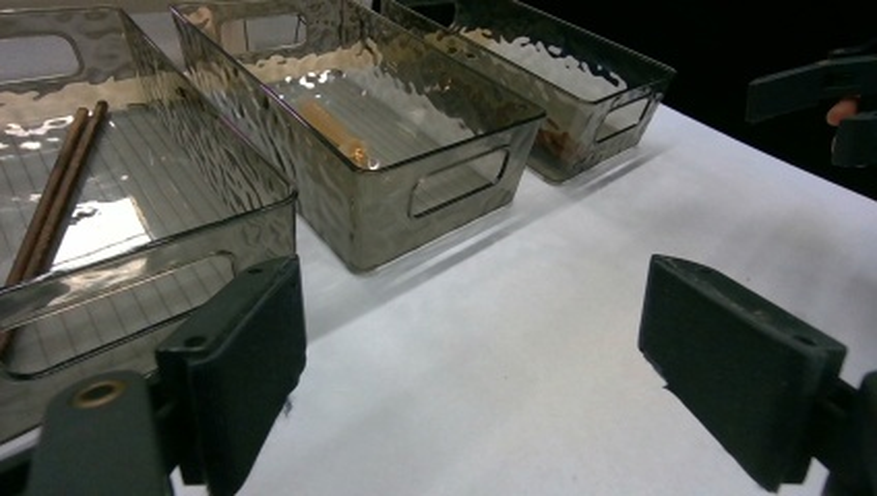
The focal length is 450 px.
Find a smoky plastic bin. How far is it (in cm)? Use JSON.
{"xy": [398, 133], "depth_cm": 40.0}
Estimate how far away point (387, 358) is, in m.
0.236
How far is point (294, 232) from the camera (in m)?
0.213
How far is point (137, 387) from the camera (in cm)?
6.1
